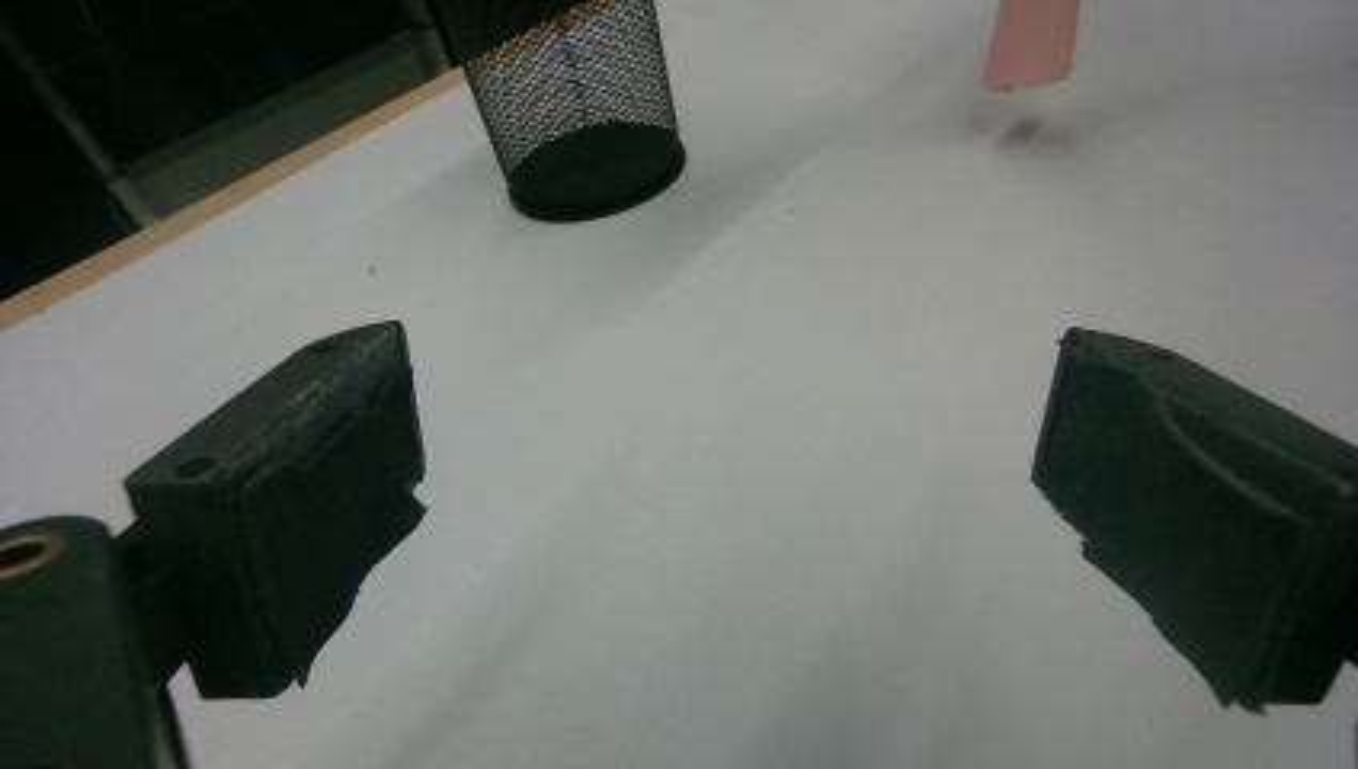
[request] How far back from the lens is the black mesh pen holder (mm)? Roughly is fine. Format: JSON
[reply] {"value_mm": 274}
